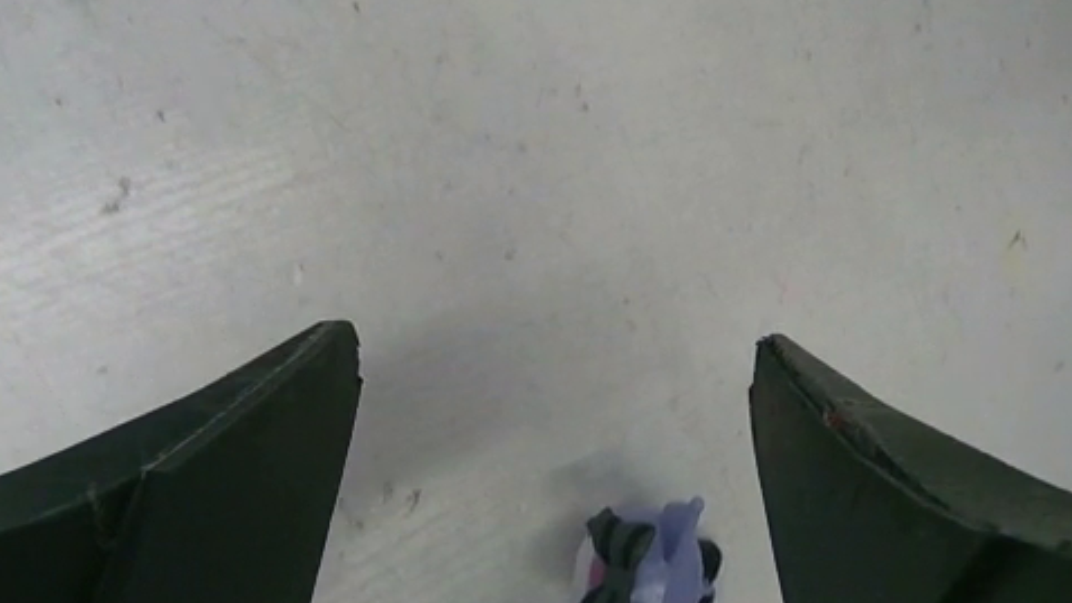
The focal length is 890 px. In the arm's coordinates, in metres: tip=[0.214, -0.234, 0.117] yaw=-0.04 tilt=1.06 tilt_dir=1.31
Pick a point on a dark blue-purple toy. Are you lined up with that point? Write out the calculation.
Dark blue-purple toy: pixel (647, 572)
Going straight down, the gripper lands at: (431, 354)
Offset right in the image ≈ 0.048 m
Offset up in the image ≈ -0.053 m
Image right, in the arm's axes = (cos(yaw), sin(yaw)) = (cos(-0.04), sin(-0.04)) = (0.999, -0.040)
Image up, in the arm's axes = (-sin(yaw), cos(yaw)) = (0.040, 0.999)
Move = offset right × image right + offset up × image up = 0.048 × (0.999, -0.040) + (-0.053) × (0.040, 0.999) = (0.046, -0.055) m
New position = tip + move = (0.214, -0.234) + (0.046, -0.055) = (0.260, -0.289) m
Length of the move = √(0.046² + (-0.055)²) = 0.072 m
Lined up (within 0.02 m)? 0.072 ≥ 0.02, so no
